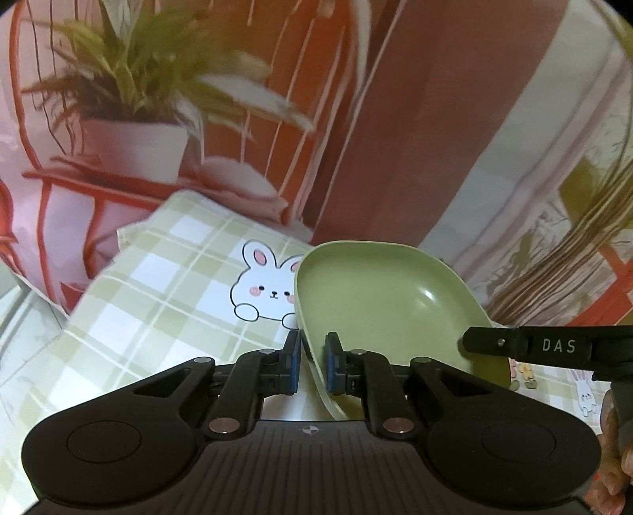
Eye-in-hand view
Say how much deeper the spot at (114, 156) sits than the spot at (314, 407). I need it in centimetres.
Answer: 8.2
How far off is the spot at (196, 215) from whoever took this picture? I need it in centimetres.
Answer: 29.2
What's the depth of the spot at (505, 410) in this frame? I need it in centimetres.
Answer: 5.6
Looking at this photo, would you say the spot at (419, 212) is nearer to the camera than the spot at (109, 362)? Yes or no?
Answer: no
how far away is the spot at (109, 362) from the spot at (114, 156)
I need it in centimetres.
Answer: 24.5
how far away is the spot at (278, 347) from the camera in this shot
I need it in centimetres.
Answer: 22.0
